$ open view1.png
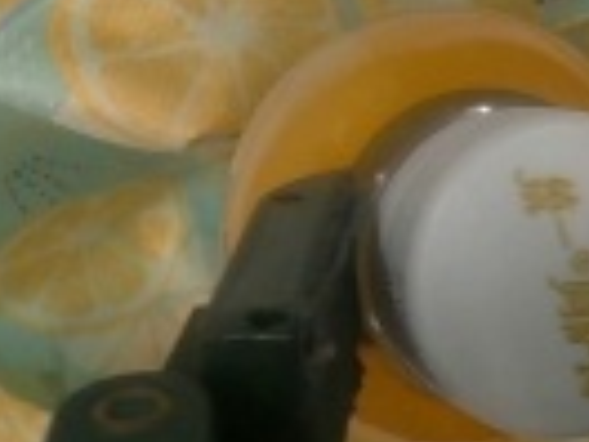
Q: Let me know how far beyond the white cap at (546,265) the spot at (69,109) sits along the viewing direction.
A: about 8 cm
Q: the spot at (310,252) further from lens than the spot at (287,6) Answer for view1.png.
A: no
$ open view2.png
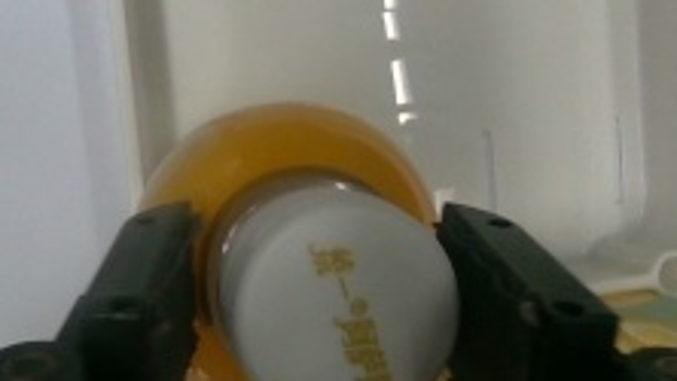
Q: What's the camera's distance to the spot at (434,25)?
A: about 26 cm
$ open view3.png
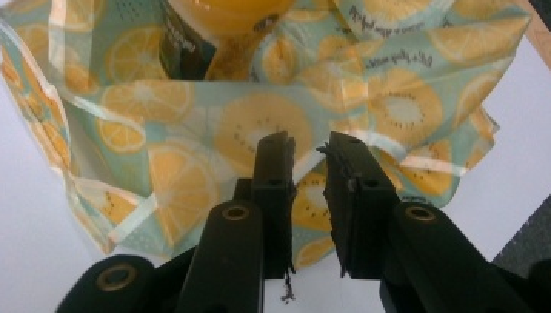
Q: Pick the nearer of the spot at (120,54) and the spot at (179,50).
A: the spot at (179,50)
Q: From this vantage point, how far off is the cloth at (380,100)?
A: about 18 cm
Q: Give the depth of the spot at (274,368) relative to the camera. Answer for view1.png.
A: about 7 cm
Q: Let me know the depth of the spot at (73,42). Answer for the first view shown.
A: about 16 cm
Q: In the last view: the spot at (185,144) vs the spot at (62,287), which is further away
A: the spot at (62,287)
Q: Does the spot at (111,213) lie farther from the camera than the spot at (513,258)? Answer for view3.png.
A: no
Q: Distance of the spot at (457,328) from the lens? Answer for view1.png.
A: about 9 cm
